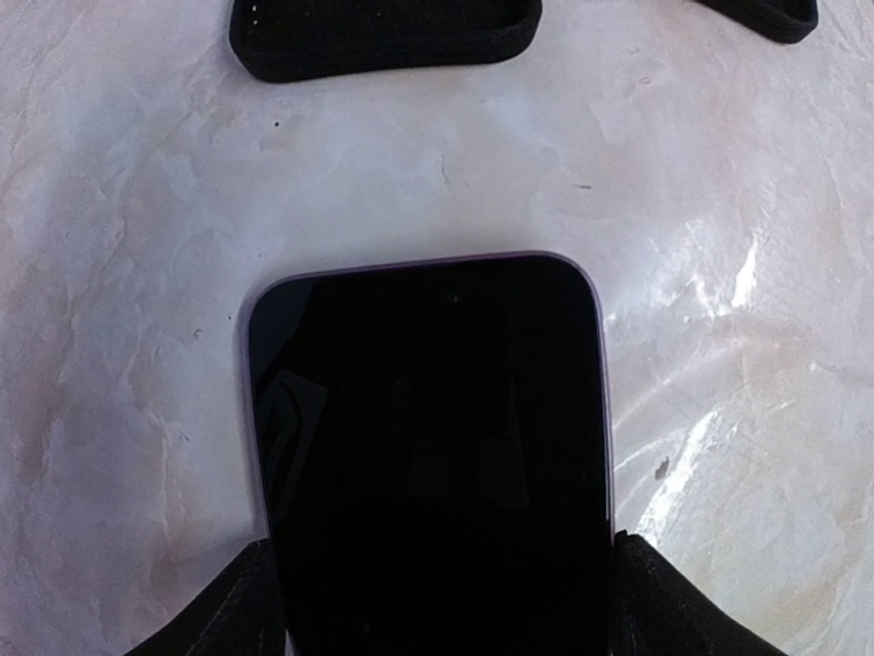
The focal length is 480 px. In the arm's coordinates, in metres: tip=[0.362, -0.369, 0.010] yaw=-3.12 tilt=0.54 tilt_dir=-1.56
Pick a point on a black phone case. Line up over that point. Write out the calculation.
Black phone case: at (283, 40)
Spot straight below the gripper: (444, 567)
Gap right in the picture ≈ -0.036 m
Gap up in the picture ≈ 0.124 m
Picture right, in the arm's axes = (cos(yaw), sin(yaw)) = (cos(-3.12), sin(-3.12)) = (-1.000, -0.022)
Picture up, in the arm's axes = (-sin(yaw), cos(yaw)) = (0.022, -1.000)
Move = gap right × picture right + gap up × picture up = -0.036 × (-1.000, -0.022) + 0.124 × (0.022, -1.000) = (0.039, -0.123) m
Target = tip + move = (0.362, -0.369) + (0.039, -0.123) = (0.401, -0.492) m
Distance to move = √(0.039² + (-0.123)²) = 0.129 m
Lined up already (within 0.02 m)? 0.129 ≥ 0.02, so no
